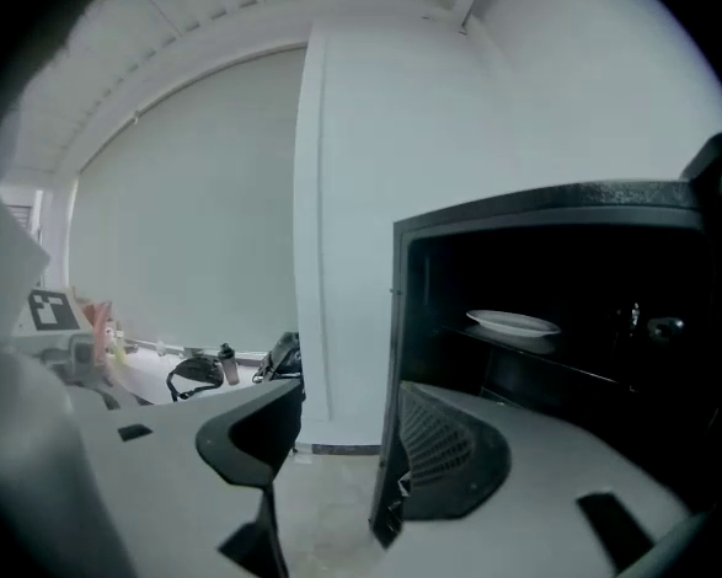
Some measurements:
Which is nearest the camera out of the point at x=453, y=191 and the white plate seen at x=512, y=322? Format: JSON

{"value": "white plate seen at x=512, y=322"}

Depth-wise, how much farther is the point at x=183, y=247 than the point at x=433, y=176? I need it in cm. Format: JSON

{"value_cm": 26.3}

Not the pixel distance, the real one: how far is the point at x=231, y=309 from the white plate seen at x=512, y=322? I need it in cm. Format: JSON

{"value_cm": 122.3}

